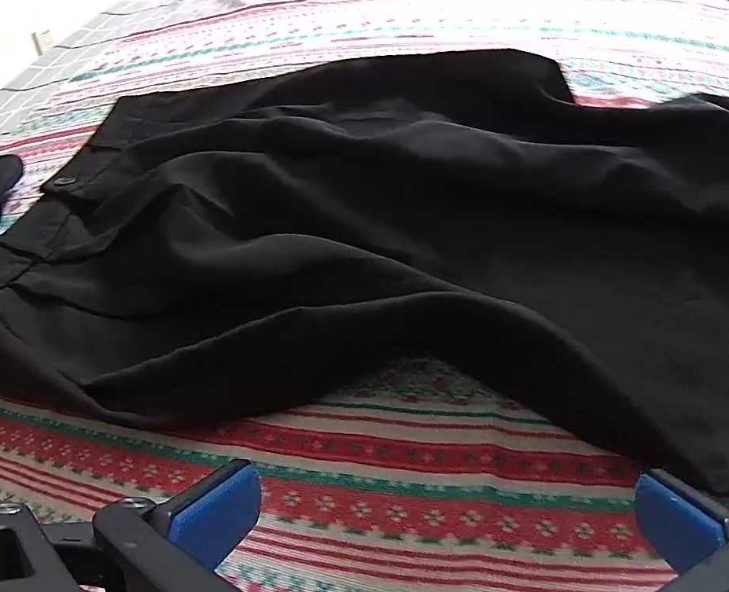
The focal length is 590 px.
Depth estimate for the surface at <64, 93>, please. About 25.1 inches.
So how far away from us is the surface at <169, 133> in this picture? The surface at <169, 133> sits about 16.2 inches away.
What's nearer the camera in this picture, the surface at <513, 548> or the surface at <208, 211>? Going with the surface at <513, 548>.
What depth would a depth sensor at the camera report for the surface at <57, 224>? Looks like 14.4 inches.
